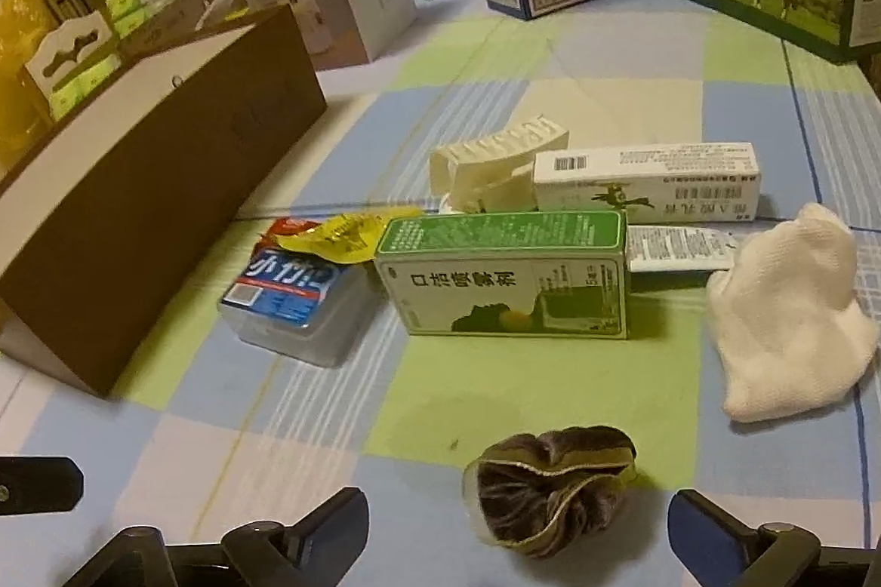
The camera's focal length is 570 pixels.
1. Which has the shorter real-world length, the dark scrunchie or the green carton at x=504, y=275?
dark scrunchie
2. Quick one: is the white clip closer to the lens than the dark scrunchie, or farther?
farther
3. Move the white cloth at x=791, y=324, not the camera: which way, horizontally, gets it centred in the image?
left
